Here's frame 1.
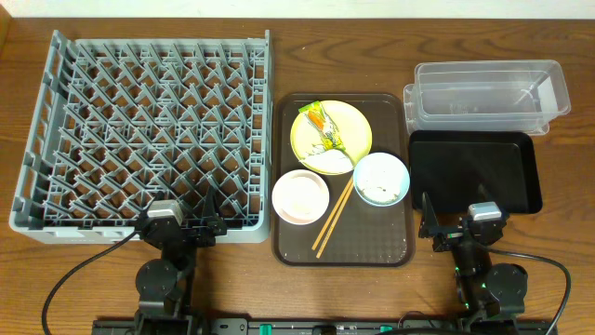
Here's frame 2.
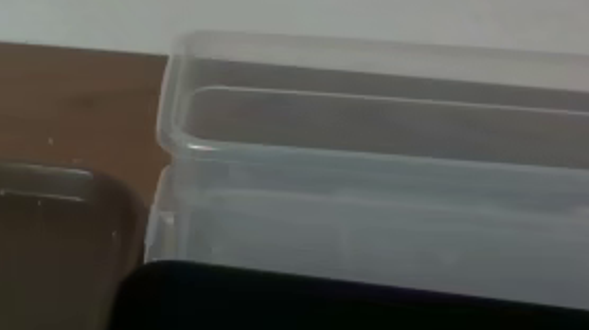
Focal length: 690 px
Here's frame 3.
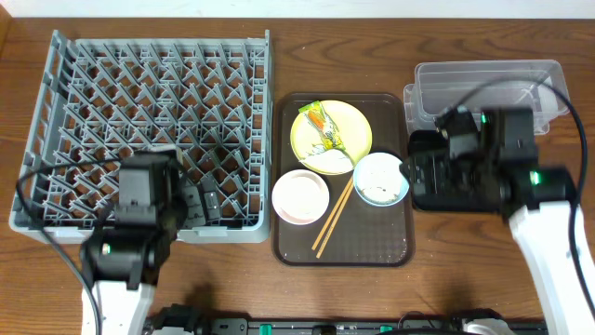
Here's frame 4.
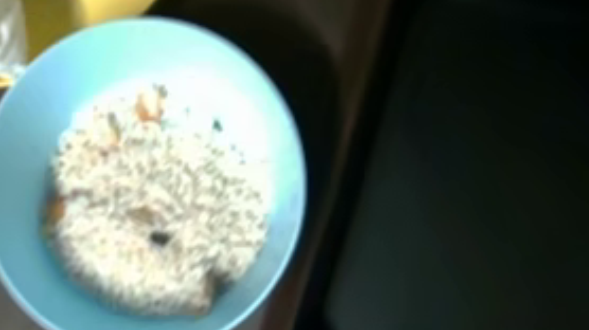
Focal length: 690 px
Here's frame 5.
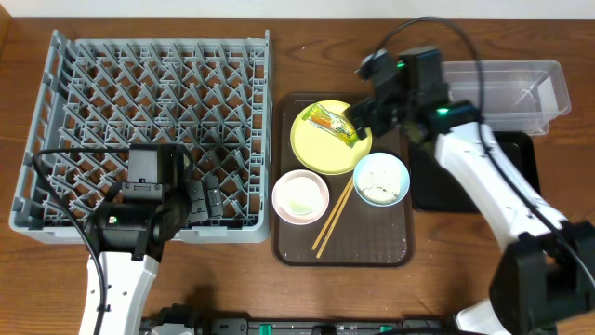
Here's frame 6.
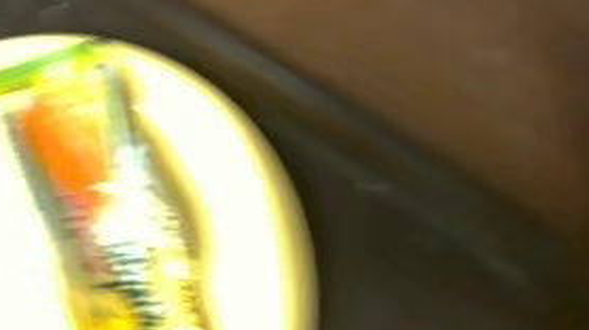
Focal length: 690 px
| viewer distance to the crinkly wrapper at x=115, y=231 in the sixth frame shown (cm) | 23.7 |
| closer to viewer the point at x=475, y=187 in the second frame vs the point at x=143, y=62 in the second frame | point at x=475, y=187 in the second frame |
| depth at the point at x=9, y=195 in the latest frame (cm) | 24.4 |
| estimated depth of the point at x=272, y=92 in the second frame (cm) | 40.1 |
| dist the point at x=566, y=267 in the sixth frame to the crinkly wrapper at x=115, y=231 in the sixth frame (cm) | 16.2 |
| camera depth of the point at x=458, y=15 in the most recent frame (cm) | 29.2 |
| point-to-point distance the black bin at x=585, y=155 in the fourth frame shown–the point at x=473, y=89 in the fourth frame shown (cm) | 4.6 |
